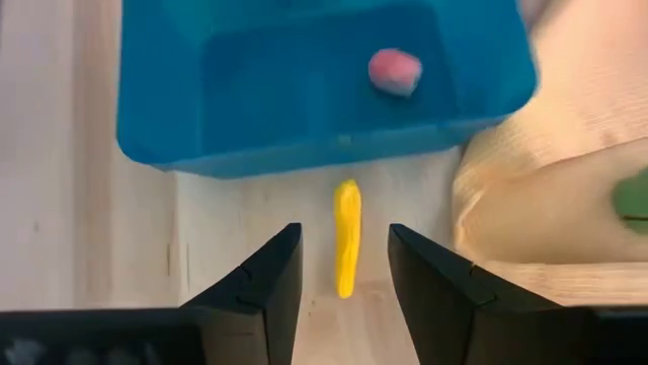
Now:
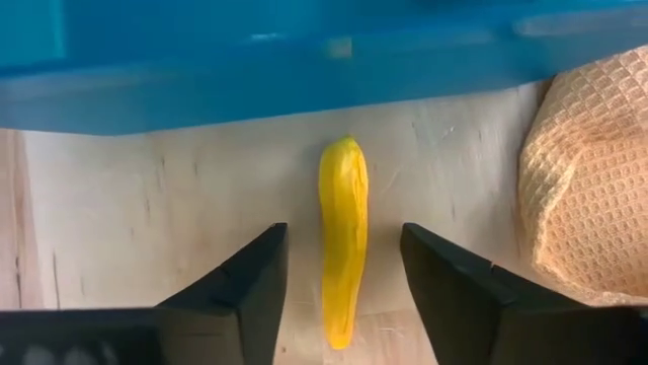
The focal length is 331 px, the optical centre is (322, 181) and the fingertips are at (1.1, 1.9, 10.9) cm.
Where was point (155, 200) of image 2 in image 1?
[243, 215]
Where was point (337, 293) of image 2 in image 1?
[343, 261]
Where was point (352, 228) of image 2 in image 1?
[351, 227]
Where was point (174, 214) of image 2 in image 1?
[253, 223]
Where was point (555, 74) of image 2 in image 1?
[466, 140]
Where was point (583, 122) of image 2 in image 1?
[483, 167]
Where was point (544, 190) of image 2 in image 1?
[461, 205]
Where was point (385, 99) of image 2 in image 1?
[370, 158]
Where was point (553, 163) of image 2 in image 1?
[468, 191]
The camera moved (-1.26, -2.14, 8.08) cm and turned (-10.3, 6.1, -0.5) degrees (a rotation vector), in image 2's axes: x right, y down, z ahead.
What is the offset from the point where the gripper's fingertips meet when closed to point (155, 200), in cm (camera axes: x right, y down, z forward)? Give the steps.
Same point in image 1: (243, 215)
Lens distortion: small
Without the rotation = (243, 215) rotated by (10.3, -6.1, 0.5) degrees = (205, 155)
Parallax in x = 205 - 155 = 50 px
Pixels from centre = 205 - 322 = -117 px
Depth = (focal length * move right - pixels from centre * move ahead) / parallax = (331 * (-1.26) - (-117) * 8.08) / 50 = (-417.06 - (-945.36)) / 50 = 528.3 / 50 = 10.6 cm
Right of the camera = (x - centre x) * depth / focal length = (155 - 322) * 10.6 / 331 = -5.3 cm
Down from the camera = (y - centre y) * depth / focal length = (200 - 181) * 10.6 / 331 = 0.6 cm
From the fingertips = (right, down, depth) - fingertips = (-5.3, 0.6, 10.6) - (1.1, 1.9, 10.9) = (-6.4, -1.3, -0.3) cm
Is that point where the fingertips would close? no
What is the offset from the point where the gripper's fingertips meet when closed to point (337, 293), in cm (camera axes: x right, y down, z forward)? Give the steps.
Same point in image 1: (343, 261)
Lens distortion: small
Without the rotation = (343, 261) rotated by (10.3, -6.1, 0.5) degrees = (307, 200)
Parallax in y = 200 - 293 = -93 px
Pixels from centre = 200 - 181 = 19 px
Depth = (focal length * move down - pixels from centre * move ahead) / parallax = (331 * (-2.14) - 19 * 8.08) / (-93) = (-708.34 - 153.52) / (-93) = -861.86 / (-93) = 9.3 cm
Right of the camera = (x - centre x) * depth / focal length = (337 - 322) * 9.3 / 331 = 0.4 cm
Down from the camera = (y - centre y) * depth / focal length = (293 - 181) * 9.3 / 331 = 3.1 cm
From the fingertips = (right, down, depth) - fingertips = (0.4, 3.1, 9.3) - (1.1, 1.9, 10.9) = (-0.7, 1.2, -1.6) cm
Is that point where the fingertips would close? yes
